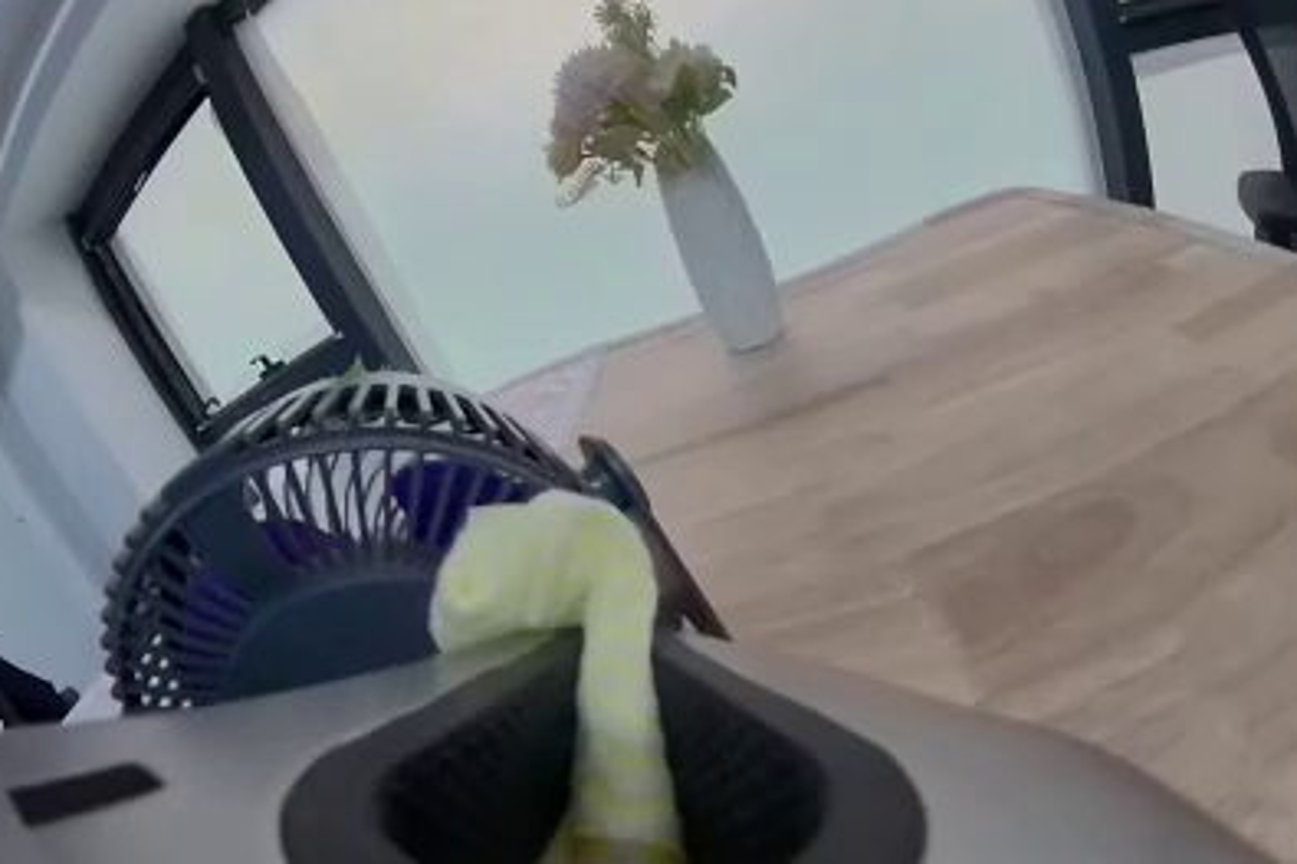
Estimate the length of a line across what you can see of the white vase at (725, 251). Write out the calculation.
Actual size ≈ 7.3 cm
Endpoints: (684, 270), (759, 236)
Apparent size = √((759 - 684)² + (270 - 236)²) = 82 px
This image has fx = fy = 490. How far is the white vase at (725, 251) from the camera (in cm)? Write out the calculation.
Distance = focal length × actual size / apparent size = 490 × 7.3 / 82 = 43.6 cm
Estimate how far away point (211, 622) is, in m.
0.09
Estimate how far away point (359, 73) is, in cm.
91.3
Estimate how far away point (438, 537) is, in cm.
10.7
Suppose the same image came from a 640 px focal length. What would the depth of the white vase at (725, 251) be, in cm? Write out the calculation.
Distance = focal length × actual size / apparent size = 640 × 7.3 / 82 = 57.0 cm
